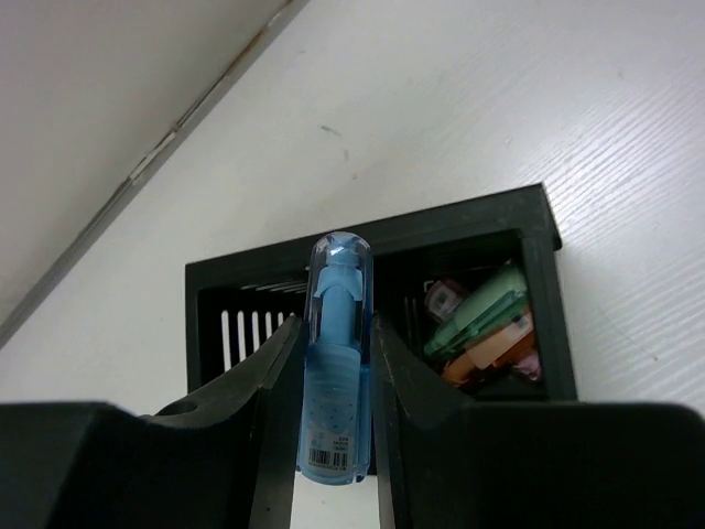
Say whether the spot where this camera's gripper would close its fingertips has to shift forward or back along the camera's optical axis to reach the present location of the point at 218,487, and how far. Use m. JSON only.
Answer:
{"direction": "back", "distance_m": 0.092}

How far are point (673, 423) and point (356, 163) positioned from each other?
1.087ft

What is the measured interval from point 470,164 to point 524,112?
0.048m

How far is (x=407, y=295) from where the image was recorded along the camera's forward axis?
0.890 feet

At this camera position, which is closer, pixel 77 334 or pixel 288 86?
pixel 288 86

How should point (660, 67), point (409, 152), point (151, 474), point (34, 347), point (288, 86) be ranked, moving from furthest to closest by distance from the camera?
point (34, 347)
point (288, 86)
point (409, 152)
point (660, 67)
point (151, 474)

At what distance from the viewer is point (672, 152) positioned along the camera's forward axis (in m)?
0.249

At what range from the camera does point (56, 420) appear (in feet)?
0.109

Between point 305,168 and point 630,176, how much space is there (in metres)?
0.239

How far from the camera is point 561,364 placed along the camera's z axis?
150 millimetres

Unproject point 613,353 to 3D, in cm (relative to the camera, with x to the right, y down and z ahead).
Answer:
(15.2, 5.0, 25.3)

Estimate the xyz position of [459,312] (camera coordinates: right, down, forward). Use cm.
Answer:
(5.6, 2.4, 23.0)

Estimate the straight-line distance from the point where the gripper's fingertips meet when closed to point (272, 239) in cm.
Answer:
24.5

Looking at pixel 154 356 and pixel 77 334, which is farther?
pixel 77 334

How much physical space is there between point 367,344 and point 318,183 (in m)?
0.238

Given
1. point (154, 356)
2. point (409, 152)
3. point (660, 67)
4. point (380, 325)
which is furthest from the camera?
point (154, 356)

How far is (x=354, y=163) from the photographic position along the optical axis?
0.350 metres

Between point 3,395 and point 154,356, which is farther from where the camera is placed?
point 3,395

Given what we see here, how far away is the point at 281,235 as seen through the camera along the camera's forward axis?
0.377m

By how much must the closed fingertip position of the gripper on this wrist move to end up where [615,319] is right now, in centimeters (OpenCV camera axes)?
(15.9, 1.1, 10.5)

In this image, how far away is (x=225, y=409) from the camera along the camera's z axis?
7.2cm

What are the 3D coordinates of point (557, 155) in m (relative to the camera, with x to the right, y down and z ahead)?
(0.131, -0.072, 0.279)

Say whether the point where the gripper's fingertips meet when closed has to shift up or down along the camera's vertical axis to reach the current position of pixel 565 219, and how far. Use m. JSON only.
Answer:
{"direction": "up", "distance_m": 0.049}

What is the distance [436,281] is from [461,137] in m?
0.112

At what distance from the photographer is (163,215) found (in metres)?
0.455

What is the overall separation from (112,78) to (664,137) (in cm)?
44.6

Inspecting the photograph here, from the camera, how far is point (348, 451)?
0.137 m
